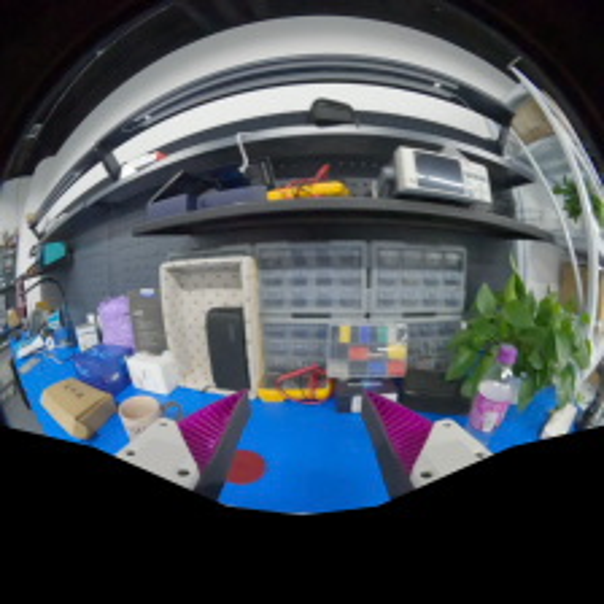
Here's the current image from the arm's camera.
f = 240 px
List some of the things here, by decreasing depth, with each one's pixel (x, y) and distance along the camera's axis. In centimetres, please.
black rectangular case: [225, 327], 52.0 cm
white box: [155, 373], 51.6 cm
beige mug: [136, 413], 35.0 cm
red round coaster: [246, 465], 32.5 cm

